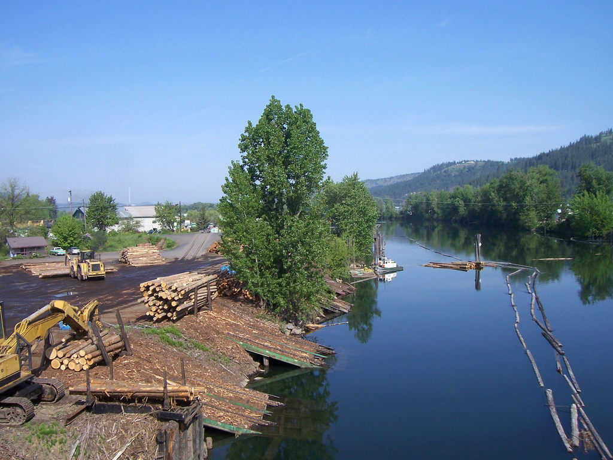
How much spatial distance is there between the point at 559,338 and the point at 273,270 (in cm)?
1582

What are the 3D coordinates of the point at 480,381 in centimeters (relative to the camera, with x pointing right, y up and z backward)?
(734, -640, -2088)

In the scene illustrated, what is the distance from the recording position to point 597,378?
20797mm

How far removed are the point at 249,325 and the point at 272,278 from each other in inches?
130

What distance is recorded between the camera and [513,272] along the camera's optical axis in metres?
49.0

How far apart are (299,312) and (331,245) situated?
9461 millimetres

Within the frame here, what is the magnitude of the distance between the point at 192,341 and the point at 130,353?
363 centimetres

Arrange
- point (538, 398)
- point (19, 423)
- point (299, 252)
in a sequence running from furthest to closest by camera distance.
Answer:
point (299, 252)
point (538, 398)
point (19, 423)

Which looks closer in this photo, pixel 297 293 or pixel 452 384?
pixel 452 384

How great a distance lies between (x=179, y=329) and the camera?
70.7 ft

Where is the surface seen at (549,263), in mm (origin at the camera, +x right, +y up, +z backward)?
(26417, -3672, -53719)

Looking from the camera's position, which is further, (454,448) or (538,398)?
(538,398)

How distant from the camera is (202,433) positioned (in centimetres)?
1375

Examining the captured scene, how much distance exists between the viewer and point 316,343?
85.7 feet

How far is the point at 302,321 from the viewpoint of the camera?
1128 inches

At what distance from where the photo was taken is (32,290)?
33.4m

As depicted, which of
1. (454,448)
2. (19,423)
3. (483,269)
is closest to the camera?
(19,423)

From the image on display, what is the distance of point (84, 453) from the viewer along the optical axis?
40.4 feet

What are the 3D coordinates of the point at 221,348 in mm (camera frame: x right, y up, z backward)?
(-3678, -5133, -21484)

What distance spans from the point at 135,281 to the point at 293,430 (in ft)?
75.2

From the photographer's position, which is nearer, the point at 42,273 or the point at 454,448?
the point at 454,448

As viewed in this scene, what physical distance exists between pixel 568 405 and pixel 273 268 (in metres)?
15.3

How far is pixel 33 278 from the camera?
39000 mm
